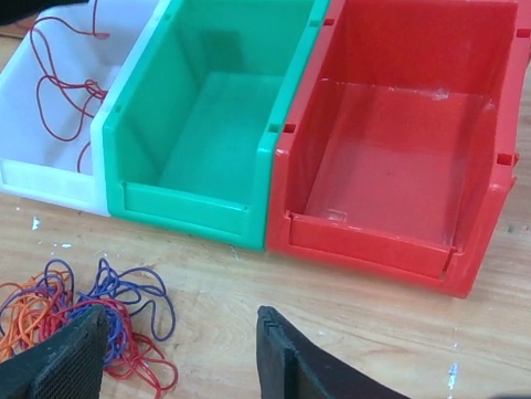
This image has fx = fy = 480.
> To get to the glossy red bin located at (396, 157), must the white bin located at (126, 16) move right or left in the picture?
Right.
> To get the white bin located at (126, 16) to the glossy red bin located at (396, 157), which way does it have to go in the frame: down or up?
Down.
